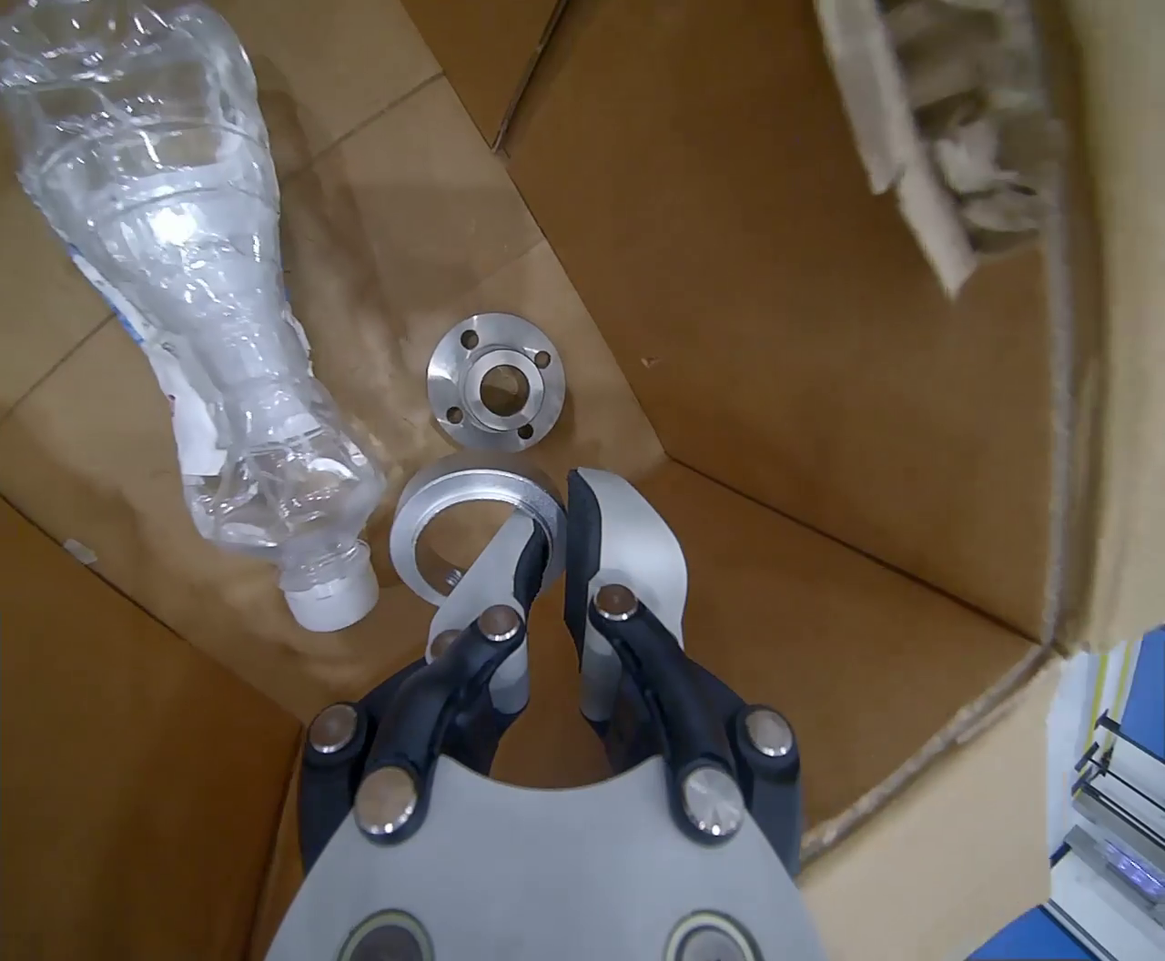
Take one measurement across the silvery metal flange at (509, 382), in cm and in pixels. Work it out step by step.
True size ≈ 5.5 cm
Edges: (427, 382), (564, 382)
Apparent size = 564 - 427 = 137 px
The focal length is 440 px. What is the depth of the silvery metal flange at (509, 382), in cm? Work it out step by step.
Distance from the camera = focal length × true size / apparent size = 440 × 5.5 / 137 = 17.7 cm
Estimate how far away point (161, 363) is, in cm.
11.8
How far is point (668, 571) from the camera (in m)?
0.09
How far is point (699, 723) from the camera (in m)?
0.06
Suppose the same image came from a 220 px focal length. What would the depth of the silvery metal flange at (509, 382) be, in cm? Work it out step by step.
Distance from the camera = focal length × true size / apparent size = 220 × 5.5 / 137 = 8.8 cm
